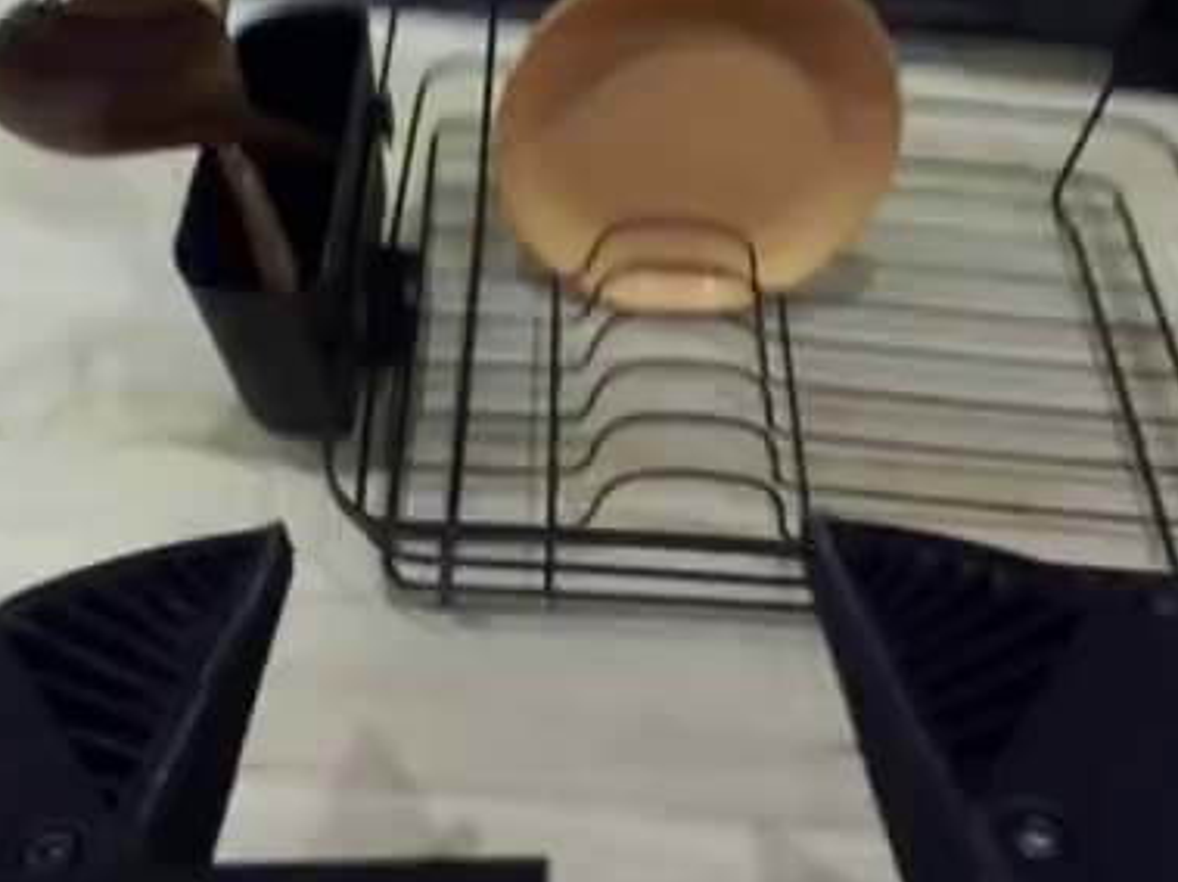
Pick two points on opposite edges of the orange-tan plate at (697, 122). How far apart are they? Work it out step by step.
Real size ≈ 17.3 cm
Edge pixels: (498, 125), (899, 125)
Size in pixels = 899 - 498 = 401 px
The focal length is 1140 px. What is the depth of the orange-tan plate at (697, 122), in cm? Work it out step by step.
Distance from the camera = focal length * real size / size in pixels = 1140 * 17.3 / 401 = 49.2 cm
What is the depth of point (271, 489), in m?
0.481
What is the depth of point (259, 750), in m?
0.423
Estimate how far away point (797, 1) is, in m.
0.462
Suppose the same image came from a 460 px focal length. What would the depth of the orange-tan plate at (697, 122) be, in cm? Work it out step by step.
Distance from the camera = focal length * real size / size in pixels = 460 * 17.3 / 401 = 19.8 cm
